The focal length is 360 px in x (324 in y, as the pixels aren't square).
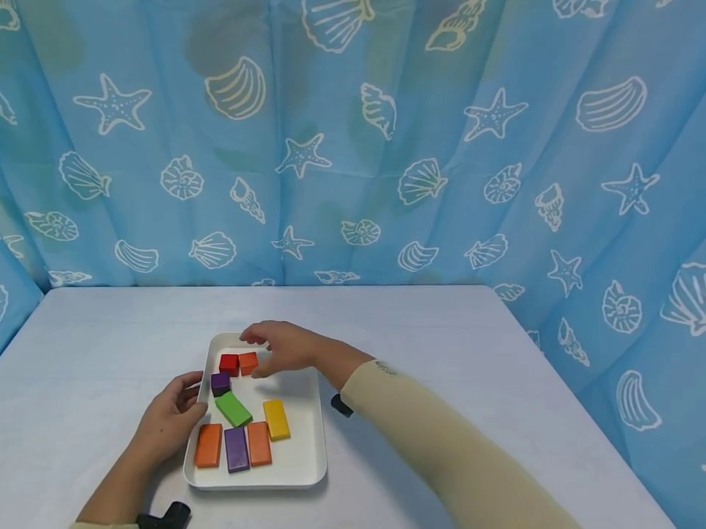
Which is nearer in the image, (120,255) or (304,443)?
(304,443)

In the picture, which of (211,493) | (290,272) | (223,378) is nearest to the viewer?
(211,493)

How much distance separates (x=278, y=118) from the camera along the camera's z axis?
1.808 ft

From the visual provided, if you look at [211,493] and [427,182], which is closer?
[211,493]

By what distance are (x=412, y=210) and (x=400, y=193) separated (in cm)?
6.0

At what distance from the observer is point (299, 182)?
0.659 meters

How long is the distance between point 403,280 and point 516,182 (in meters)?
0.311

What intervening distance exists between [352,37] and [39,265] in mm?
748

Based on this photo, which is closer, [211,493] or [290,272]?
[211,493]

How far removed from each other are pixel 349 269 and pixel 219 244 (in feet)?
0.949

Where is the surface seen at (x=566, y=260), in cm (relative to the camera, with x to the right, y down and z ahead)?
(42.6, -0.8, 81.2)

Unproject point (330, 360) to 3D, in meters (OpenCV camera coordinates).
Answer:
(-0.031, 0.145, 0.494)

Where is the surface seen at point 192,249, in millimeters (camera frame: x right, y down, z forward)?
(-327, -34, 705)

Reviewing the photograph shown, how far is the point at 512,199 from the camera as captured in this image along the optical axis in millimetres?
792

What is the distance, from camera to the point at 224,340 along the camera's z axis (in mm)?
620

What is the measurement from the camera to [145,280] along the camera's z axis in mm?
733

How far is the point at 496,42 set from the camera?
0.578 m

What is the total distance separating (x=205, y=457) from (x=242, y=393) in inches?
4.49

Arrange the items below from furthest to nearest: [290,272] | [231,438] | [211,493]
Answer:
[290,272]
[231,438]
[211,493]

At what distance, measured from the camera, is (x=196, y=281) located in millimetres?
768

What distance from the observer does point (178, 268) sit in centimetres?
73.1

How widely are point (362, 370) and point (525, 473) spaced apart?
0.191m

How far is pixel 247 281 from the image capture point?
0.803 metres
